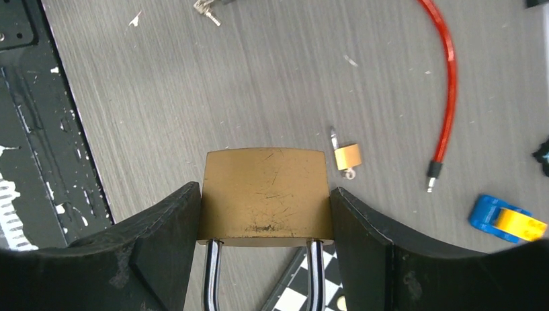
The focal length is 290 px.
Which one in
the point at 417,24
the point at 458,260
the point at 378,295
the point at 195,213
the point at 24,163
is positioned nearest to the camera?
the point at 458,260

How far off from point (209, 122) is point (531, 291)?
384mm

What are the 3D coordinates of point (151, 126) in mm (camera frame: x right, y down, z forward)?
(-164, -39, 385)

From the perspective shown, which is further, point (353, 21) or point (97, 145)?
point (353, 21)

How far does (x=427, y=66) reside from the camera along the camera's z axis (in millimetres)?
438

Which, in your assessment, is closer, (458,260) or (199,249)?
(458,260)

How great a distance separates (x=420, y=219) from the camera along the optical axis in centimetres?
46.8

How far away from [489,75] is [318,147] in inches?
11.83

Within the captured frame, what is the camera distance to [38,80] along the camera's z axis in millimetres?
357

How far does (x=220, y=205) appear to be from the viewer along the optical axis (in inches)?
5.51

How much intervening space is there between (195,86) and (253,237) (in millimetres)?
300

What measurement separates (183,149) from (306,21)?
24.5 cm

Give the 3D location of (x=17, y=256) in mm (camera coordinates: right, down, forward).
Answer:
(-38, 15, 42)

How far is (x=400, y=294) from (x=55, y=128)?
43.5 cm

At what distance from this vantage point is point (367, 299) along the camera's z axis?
0.090 metres

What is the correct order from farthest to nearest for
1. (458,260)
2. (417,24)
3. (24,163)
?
1. (417,24)
2. (24,163)
3. (458,260)

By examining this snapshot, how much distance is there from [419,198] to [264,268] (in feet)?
0.881

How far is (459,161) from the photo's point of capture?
18.37 inches

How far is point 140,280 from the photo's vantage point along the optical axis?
0.251 ft

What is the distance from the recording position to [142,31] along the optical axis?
370mm

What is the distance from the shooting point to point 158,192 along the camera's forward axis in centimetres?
39.7

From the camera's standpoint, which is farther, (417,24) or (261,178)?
(417,24)

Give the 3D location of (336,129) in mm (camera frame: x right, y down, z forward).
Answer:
(90, -38, 427)
